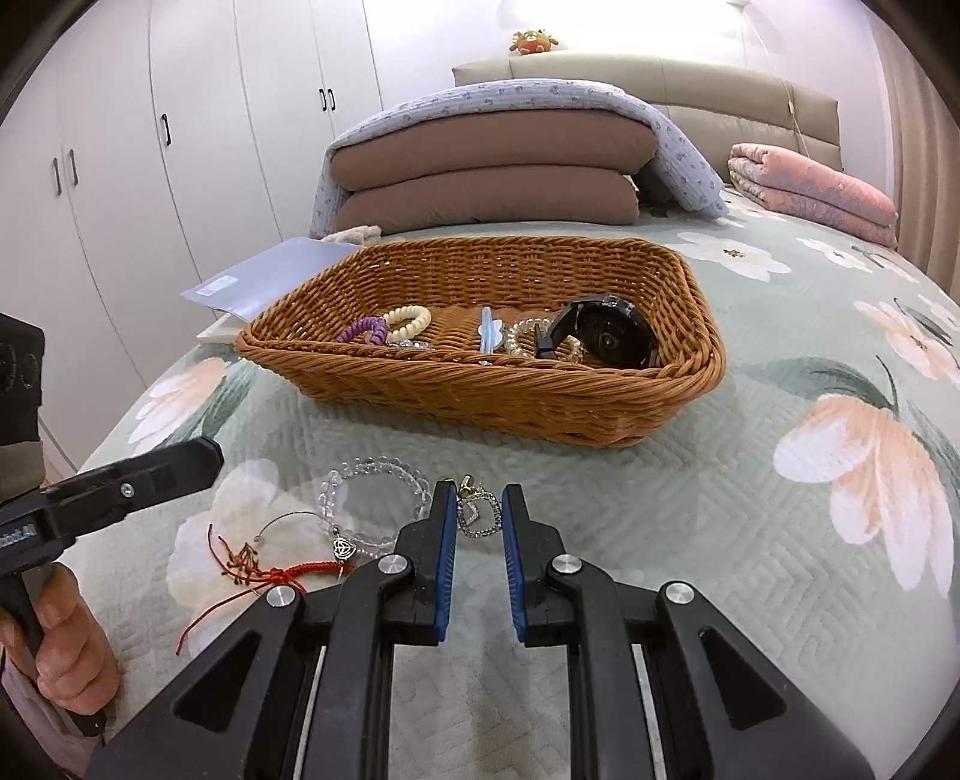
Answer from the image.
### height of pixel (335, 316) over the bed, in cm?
3.2 cm

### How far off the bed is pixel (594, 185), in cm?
6.6 cm

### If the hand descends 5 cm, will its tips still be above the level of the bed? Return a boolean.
false

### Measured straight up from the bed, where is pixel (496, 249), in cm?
5.6 cm

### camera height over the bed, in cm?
14.1 cm

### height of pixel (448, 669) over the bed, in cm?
0.0 cm

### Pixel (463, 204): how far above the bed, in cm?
4.4 cm

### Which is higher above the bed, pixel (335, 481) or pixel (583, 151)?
pixel (583, 151)

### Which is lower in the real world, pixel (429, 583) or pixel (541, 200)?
pixel (541, 200)

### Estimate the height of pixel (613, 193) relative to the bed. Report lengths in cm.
5.3 cm

